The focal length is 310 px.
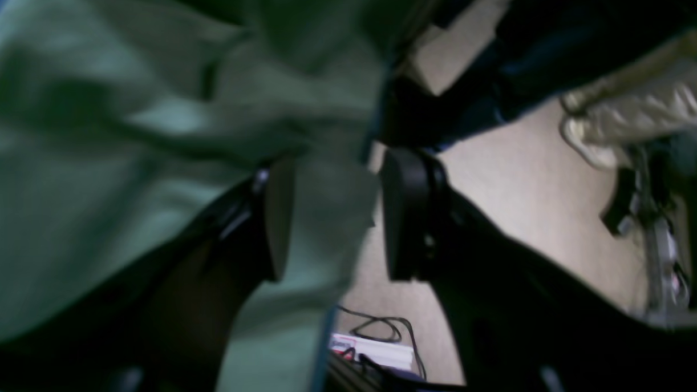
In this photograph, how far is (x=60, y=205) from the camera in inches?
5.57

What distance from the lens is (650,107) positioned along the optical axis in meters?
1.146

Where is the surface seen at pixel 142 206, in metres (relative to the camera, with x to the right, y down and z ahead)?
(-0.100, 0.005, 0.150)

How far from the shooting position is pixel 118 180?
0.149 m

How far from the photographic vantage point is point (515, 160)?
125.3cm

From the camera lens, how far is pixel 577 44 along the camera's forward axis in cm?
56.3

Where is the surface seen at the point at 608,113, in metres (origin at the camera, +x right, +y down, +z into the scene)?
(1.079, -0.344, 1.275)

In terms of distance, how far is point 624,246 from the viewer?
1.342m

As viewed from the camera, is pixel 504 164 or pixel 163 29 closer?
pixel 163 29

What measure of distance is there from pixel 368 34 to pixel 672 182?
2018 mm

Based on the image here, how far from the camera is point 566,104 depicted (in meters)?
1.415

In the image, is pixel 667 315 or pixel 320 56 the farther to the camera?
pixel 667 315

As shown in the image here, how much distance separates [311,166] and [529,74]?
663 mm

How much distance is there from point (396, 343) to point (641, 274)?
4.046ft

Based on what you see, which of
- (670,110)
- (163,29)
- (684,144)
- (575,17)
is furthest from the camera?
(684,144)

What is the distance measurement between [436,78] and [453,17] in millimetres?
589

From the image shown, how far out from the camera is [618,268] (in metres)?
1.302

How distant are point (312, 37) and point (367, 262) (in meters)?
0.838

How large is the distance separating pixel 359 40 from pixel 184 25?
10.5cm

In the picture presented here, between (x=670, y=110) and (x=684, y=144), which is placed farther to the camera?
(x=684, y=144)

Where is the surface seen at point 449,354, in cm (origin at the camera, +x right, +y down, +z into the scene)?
(32.2, 50.6, 98.3)

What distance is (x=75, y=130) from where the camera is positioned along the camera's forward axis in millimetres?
148

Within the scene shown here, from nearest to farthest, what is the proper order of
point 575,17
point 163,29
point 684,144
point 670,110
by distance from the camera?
1. point 163,29
2. point 575,17
3. point 670,110
4. point 684,144
